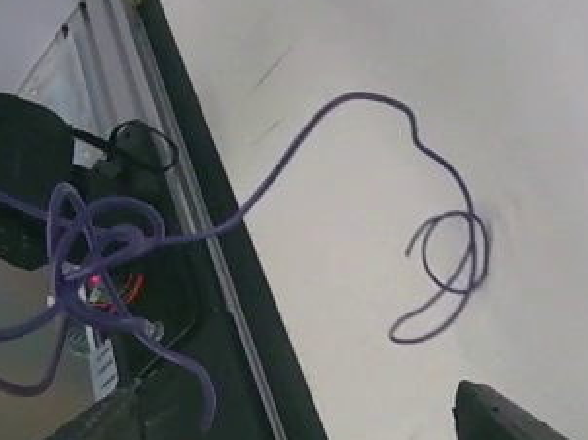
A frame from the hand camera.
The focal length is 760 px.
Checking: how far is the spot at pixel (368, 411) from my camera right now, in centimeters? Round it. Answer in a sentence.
The spot at pixel (368, 411) appears at a camera distance of 36 centimeters.
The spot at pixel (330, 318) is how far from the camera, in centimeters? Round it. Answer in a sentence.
The distance between the lens and the spot at pixel (330, 318) is 40 centimeters.
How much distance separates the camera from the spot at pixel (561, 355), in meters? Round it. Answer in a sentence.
Along the camera's viewing axis, the spot at pixel (561, 355) is 0.30 meters out.
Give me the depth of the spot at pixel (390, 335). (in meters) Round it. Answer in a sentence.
The depth of the spot at pixel (390, 335) is 0.36 meters.
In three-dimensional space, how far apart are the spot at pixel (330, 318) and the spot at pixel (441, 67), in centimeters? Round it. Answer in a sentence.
The distance separating the spot at pixel (330, 318) and the spot at pixel (441, 67) is roughly 14 centimeters.
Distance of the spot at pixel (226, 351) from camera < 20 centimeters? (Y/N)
N
